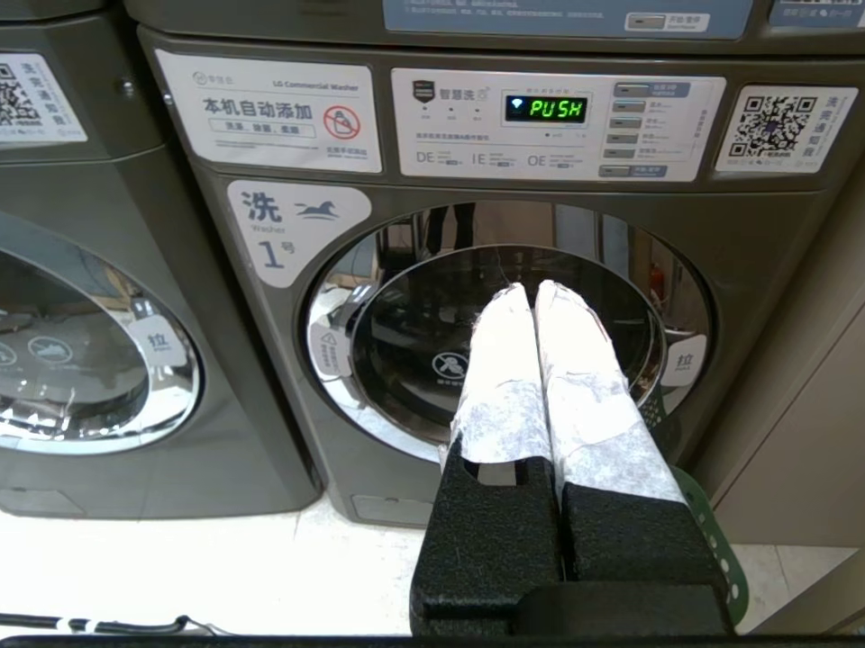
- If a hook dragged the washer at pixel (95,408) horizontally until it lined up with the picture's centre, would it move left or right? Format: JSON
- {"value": "right"}
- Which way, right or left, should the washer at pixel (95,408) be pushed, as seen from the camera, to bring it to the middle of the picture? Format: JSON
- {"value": "right"}
